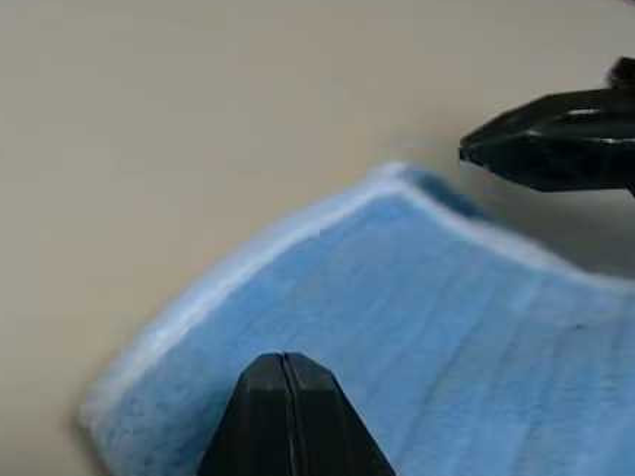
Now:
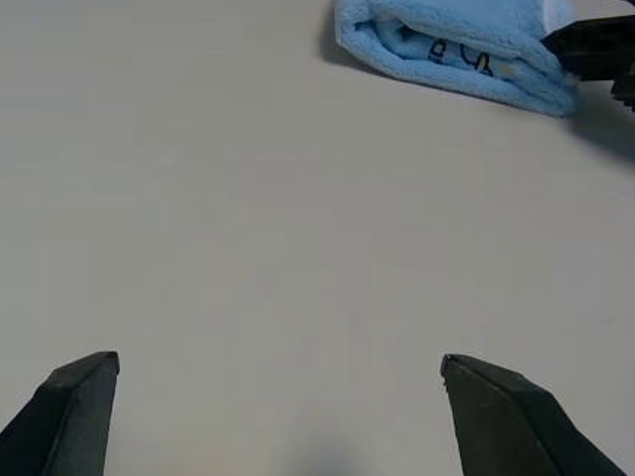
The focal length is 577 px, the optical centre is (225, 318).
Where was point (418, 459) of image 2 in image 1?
out of view
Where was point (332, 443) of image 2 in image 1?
out of view
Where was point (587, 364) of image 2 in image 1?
out of view
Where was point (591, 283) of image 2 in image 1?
out of view
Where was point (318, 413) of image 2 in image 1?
out of view
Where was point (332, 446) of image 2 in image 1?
out of view
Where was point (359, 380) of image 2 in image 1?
out of view
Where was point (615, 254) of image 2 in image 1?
out of view
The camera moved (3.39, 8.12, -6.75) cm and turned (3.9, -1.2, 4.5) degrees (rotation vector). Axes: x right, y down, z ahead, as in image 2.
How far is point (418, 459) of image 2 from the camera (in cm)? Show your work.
Match in image 1: out of view, so can't triangulate
Depth ~ 17.8 cm
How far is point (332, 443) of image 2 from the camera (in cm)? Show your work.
Match in image 1: out of view, so can't triangulate
Depth ~ 17.8 cm
